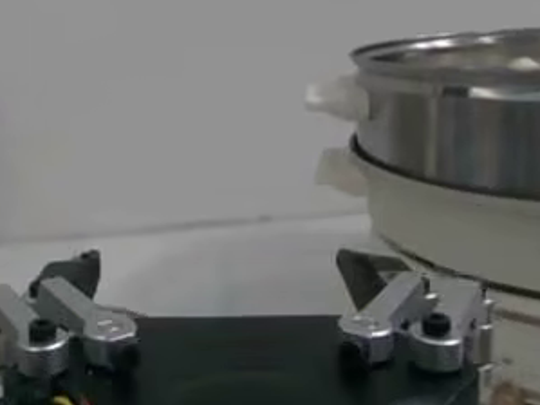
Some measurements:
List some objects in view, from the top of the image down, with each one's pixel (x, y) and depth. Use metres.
white plastic handle: [342, 98], 0.422 m
white plastic handle: [338, 169], 0.455 m

